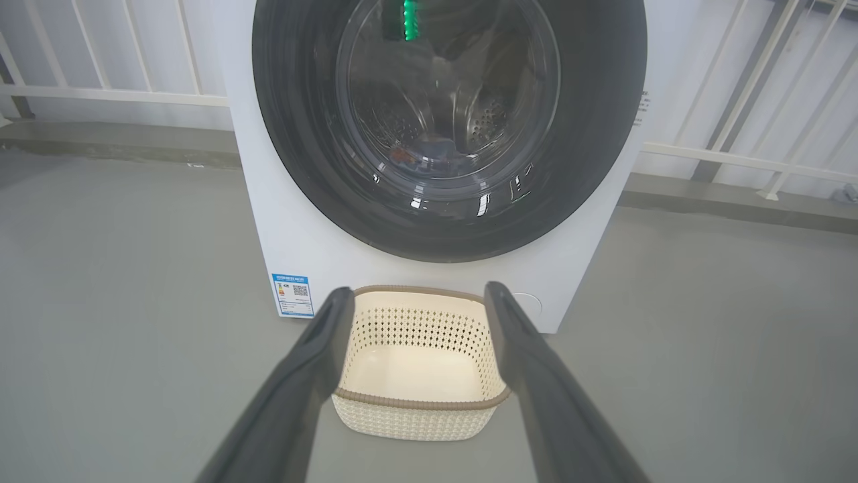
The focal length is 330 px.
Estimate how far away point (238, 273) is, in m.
0.766
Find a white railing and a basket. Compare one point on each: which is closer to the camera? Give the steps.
White railing: pixel (120, 92), depth ≈ 112.7 cm
Basket: pixel (421, 391), depth ≈ 56.3 cm
Compare the depths: 56.3 < 112.7
Closer to the camera: basket
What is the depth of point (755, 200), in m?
1.314
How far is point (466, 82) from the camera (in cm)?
44.0
